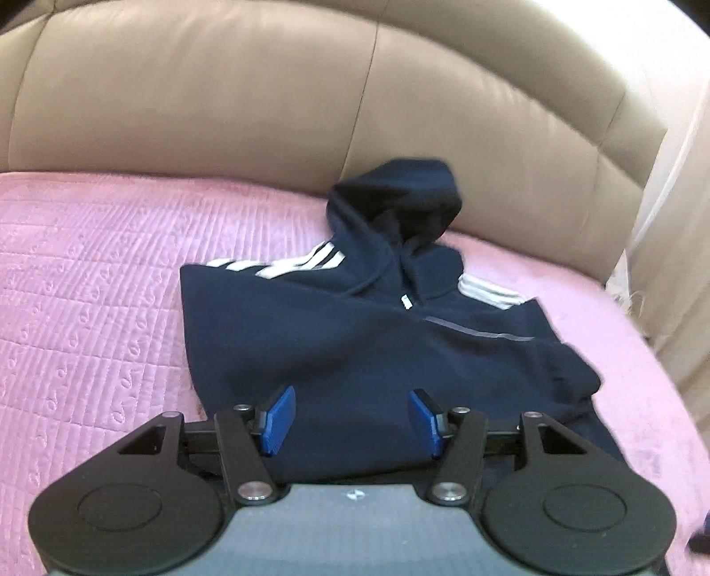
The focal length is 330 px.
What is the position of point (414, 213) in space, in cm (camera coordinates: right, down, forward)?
(8.8, -14.2, 45.8)

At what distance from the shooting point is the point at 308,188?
518mm

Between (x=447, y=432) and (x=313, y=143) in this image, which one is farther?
(x=313, y=143)

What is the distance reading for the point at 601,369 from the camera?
0.448 m

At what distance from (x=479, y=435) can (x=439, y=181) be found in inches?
17.57

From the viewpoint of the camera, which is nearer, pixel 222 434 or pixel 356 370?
pixel 222 434

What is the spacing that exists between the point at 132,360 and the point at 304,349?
0.484ft

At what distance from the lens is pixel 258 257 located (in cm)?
38.0

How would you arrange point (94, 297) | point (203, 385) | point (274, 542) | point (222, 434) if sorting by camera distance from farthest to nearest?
point (94, 297)
point (203, 385)
point (222, 434)
point (274, 542)

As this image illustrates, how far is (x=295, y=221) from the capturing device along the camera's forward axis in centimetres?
46.6

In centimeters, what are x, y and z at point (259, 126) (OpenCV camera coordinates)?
(-14.2, -28.0, 43.0)

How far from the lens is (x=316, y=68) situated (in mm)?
396

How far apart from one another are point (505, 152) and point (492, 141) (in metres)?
0.041

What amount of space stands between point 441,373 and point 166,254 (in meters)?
0.327

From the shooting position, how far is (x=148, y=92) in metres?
0.346

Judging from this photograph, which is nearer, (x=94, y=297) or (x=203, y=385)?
(x=203, y=385)

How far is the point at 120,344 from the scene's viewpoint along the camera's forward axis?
230 mm

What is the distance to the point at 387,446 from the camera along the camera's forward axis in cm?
22.5

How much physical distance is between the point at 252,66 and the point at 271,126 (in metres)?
0.106

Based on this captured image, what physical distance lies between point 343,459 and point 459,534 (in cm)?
17.8

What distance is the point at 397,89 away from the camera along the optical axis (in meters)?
0.438

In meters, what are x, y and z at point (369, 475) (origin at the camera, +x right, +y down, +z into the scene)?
(0.011, 0.114, 0.209)

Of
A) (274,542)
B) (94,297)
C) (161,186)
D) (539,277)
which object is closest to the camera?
(274,542)
